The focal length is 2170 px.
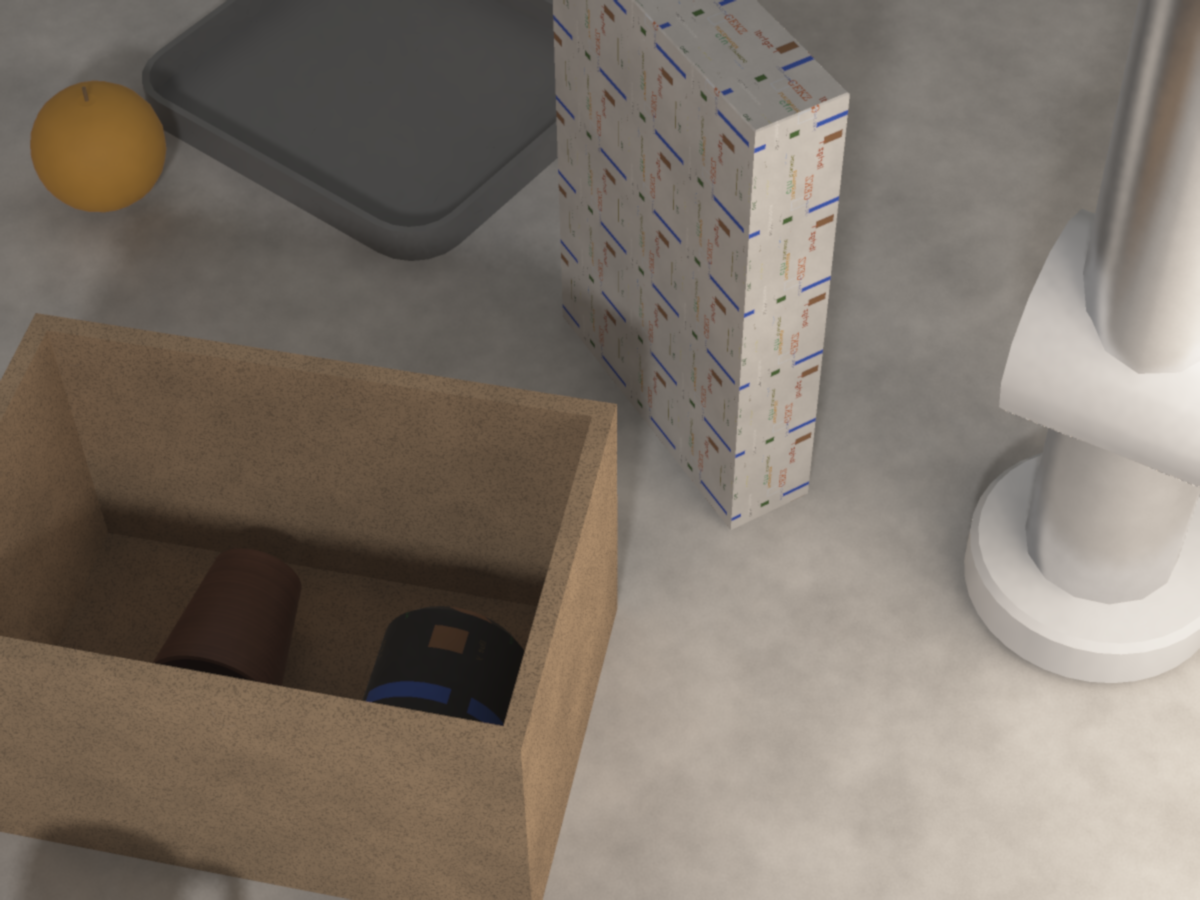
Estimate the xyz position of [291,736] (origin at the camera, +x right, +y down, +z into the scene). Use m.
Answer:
(-0.137, 0.127, 0.962)

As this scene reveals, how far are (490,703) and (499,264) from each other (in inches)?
14.69

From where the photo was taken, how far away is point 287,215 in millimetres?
1381

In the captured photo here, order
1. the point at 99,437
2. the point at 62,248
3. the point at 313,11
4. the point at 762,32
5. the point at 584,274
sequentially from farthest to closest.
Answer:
the point at 313,11
the point at 62,248
the point at 584,274
the point at 99,437
the point at 762,32

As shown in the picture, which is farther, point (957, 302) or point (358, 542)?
point (957, 302)

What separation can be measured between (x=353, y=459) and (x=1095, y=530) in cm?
38.0

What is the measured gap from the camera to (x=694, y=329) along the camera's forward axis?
114.5 cm

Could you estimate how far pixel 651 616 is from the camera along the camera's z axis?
1.18 metres

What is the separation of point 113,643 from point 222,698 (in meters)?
0.24

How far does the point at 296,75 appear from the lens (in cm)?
146.3

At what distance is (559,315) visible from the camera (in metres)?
1.32

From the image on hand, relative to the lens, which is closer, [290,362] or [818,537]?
[290,362]

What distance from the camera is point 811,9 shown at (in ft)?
4.94

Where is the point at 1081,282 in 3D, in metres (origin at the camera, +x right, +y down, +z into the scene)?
(0.225, -0.078, 1.013)

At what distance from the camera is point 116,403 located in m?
1.12

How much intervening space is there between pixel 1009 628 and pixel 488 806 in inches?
12.86

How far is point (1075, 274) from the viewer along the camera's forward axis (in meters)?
1.01
